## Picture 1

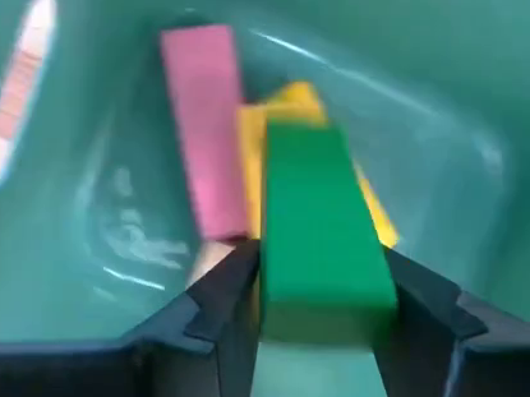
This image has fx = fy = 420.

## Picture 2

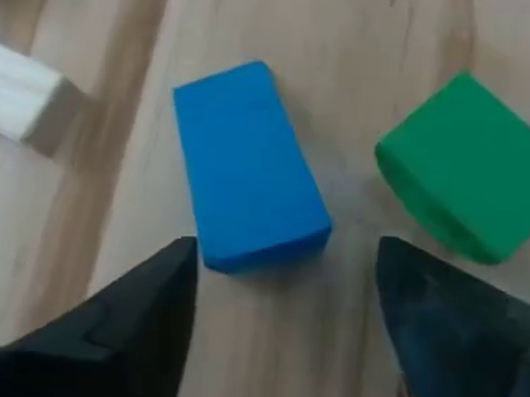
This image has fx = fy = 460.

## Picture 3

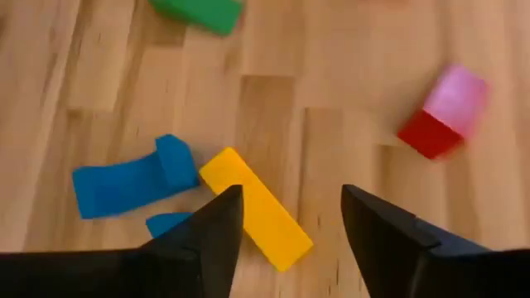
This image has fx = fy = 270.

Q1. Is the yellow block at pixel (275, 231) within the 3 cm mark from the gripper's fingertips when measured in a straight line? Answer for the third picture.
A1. no

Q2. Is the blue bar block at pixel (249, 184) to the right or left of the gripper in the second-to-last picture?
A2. left

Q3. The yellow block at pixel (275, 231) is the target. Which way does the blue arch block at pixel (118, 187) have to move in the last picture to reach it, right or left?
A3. right

